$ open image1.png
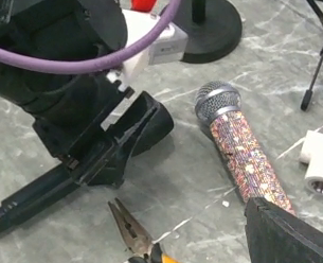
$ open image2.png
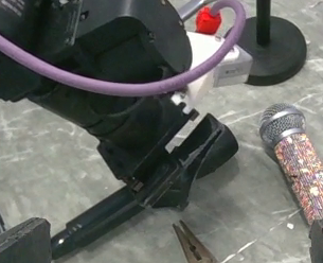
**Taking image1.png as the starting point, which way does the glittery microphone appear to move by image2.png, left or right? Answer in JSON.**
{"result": "right"}

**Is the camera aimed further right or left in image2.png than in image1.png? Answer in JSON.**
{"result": "left"}

